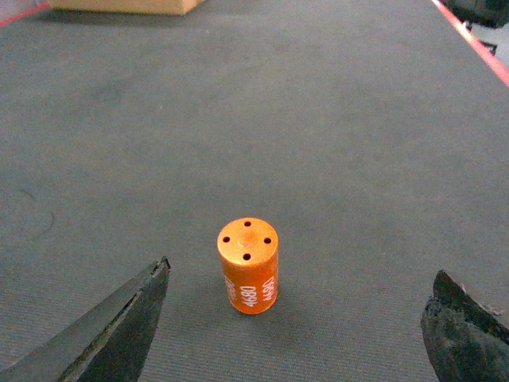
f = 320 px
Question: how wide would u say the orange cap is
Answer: 4.1 cm.

